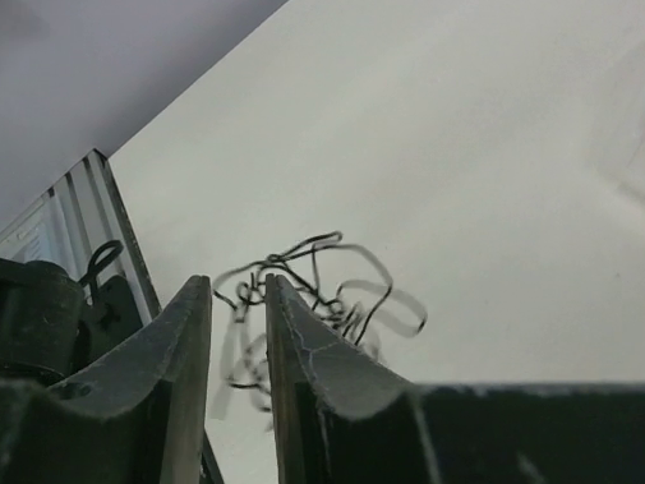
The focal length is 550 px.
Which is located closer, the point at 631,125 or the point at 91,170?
the point at 631,125

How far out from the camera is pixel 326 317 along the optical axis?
1.292 feet

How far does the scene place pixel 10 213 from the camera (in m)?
0.638

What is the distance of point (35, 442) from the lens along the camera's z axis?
1.31 inches

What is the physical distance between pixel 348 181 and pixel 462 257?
11.4 cm

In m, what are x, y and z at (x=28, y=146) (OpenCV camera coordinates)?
(-0.341, -0.111, 0.596)

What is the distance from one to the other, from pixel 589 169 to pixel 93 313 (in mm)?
395

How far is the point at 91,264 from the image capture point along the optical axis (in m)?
0.487

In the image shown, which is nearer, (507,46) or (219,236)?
(507,46)

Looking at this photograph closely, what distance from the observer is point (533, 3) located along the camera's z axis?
444 mm

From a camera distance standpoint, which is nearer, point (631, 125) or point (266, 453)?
point (631, 125)

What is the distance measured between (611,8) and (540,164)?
13.2 cm

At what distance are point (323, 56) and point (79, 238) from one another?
315mm

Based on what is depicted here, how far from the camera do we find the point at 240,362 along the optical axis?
0.407 meters

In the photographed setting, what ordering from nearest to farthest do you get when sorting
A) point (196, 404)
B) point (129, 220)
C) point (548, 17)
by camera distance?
point (196, 404), point (548, 17), point (129, 220)

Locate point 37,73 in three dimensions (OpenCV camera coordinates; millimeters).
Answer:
(-305, -181, 548)

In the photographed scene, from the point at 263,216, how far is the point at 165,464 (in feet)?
1.323

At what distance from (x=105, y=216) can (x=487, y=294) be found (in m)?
0.394

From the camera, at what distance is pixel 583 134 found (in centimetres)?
37.5

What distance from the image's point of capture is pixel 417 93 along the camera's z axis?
452 mm

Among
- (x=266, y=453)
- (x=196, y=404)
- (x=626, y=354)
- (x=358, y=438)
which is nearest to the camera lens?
(x=358, y=438)

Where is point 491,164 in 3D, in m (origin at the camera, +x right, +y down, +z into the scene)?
(0.112, -0.053, 0.394)

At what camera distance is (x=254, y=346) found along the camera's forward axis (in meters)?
0.407
